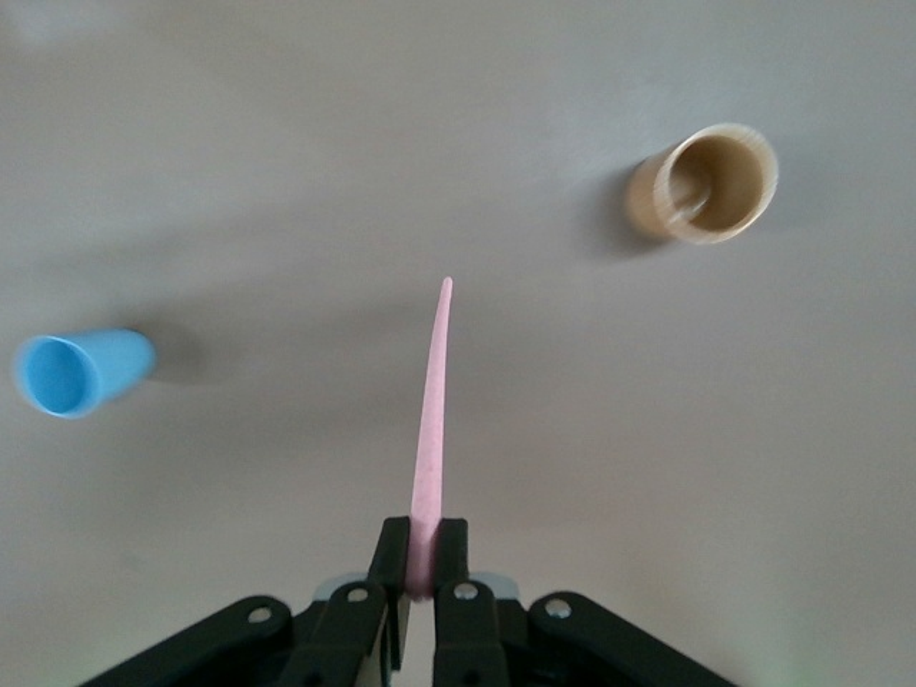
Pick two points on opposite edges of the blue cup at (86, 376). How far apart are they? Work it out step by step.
True size ≈ 7.6 cm
Opposite edges: (82, 333), (90, 412)
Apparent size = √((90 − 82)² + (412 − 333)²) = 79 px
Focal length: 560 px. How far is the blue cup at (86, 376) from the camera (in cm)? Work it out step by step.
Depth = focal length × true size / apparent size = 560 × 7.6 / 79 = 53.9 cm
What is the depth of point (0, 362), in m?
0.642
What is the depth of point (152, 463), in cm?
65.4
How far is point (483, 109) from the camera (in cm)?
53.0
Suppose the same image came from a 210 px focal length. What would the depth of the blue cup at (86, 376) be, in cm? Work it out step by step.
Depth = focal length × true size / apparent size = 210 × 7.6 / 79 = 20.2 cm
